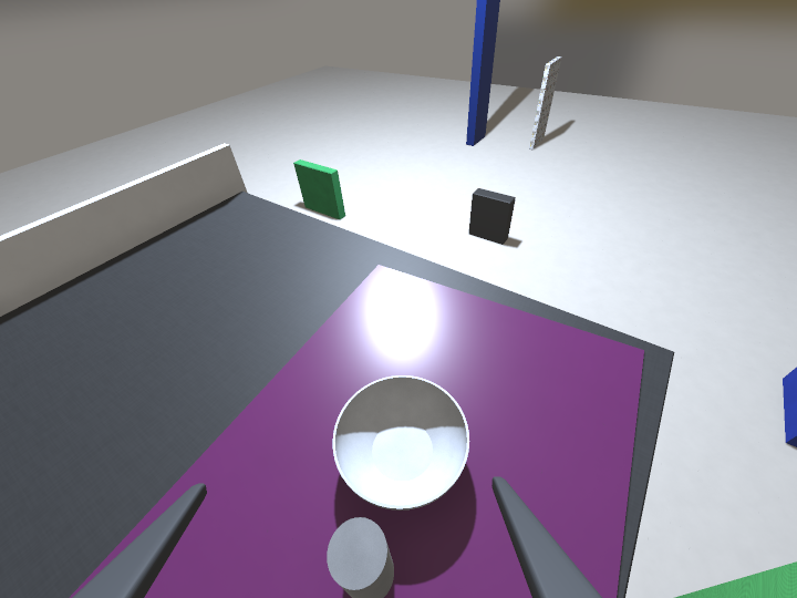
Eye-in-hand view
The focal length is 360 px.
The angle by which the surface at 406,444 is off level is 0°.
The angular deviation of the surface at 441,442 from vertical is 59°.
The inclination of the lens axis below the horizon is 44°.
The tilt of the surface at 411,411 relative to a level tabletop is 32°.
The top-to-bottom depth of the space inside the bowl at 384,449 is 4.0 centimetres.
